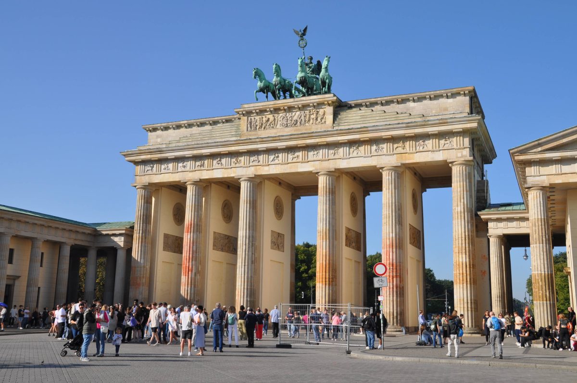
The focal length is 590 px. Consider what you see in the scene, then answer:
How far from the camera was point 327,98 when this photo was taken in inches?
1684

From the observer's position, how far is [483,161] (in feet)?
153

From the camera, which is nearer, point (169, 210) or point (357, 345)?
point (357, 345)

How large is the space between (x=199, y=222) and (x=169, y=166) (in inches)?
217

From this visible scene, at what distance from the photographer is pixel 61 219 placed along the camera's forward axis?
5094cm

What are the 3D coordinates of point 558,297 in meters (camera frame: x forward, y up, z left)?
(75.75, -13.47, -34.44)

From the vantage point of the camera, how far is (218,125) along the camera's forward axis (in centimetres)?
4791

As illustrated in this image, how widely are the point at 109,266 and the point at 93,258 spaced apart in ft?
7.90

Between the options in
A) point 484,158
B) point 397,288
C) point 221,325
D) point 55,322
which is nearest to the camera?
point 221,325

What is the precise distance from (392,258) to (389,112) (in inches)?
401

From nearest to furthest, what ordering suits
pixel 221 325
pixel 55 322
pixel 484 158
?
pixel 221 325 < pixel 55 322 < pixel 484 158

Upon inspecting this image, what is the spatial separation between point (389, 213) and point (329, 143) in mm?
6748

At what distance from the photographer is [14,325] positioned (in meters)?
44.2

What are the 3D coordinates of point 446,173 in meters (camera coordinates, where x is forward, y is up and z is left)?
(44.56, 1.33, -11.83)

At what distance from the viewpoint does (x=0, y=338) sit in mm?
28828

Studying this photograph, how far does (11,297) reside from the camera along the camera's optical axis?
47.2 m

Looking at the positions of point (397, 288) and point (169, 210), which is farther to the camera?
point (169, 210)

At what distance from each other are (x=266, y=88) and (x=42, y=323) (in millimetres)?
24843

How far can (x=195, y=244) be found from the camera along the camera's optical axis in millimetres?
45688

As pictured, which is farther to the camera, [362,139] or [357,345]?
[362,139]

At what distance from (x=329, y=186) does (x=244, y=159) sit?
727cm

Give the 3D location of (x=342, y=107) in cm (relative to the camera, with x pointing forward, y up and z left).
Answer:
(4338, 610, -394)

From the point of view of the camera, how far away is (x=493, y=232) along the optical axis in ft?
125
